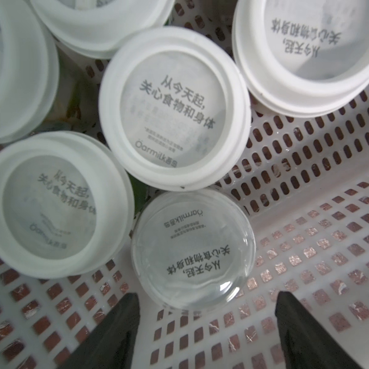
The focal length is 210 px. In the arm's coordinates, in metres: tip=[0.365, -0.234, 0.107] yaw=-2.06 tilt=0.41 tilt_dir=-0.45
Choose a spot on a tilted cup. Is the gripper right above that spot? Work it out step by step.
Tilted cup: pixel (194, 248)
Spot straight below the gripper: (207, 271)
Error right in the picture ≈ -0.008 m
Error up in the picture ≈ 0.013 m
Picture right, in the arm's axes = (cos(yaw), sin(yaw)) = (cos(-2.06), sin(-2.06)) = (-0.470, -0.883)
Picture up, in the arm's axes = (-sin(yaw), cos(yaw)) = (0.883, -0.470)
Move = error right * picture right + error up * picture up = -0.008 * (-0.470, -0.883) + 0.013 * (0.883, -0.470) = (0.015, 0.001) m
Goal = tip + move = (0.365, -0.234) + (0.015, 0.001) = (0.380, -0.233) m
Length of the move = sqrt(0.015^2 + 0.001^2) = 0.015 m
Lined up (within 0.02 m)? 0.015 < 0.02, so yes
